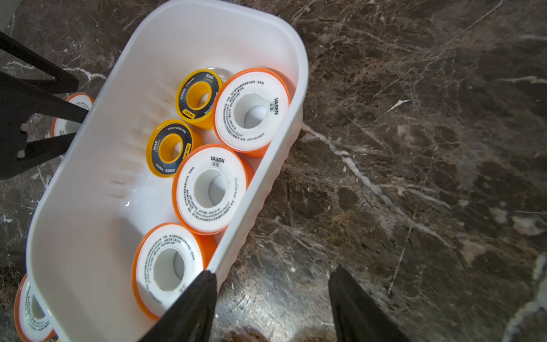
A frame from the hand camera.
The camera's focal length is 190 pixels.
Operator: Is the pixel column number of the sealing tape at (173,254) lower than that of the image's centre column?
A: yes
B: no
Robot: A
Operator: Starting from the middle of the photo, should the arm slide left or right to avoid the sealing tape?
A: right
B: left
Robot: A
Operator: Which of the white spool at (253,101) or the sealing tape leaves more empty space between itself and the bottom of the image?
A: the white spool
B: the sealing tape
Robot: A
